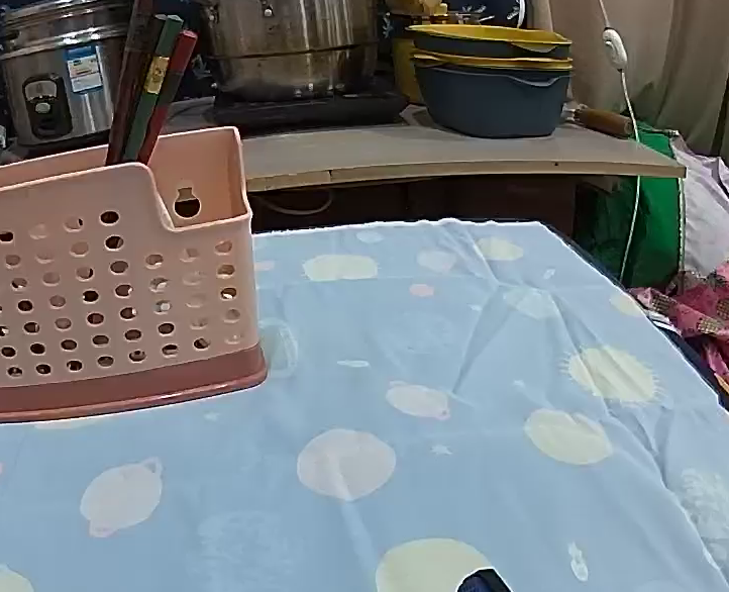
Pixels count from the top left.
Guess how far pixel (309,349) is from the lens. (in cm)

40.1 cm

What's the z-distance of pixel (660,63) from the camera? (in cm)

115.7 cm

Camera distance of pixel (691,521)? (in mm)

267 mm

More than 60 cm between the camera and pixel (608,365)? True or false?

False

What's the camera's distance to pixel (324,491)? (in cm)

28.4 cm

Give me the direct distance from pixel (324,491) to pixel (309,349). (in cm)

13.2 cm

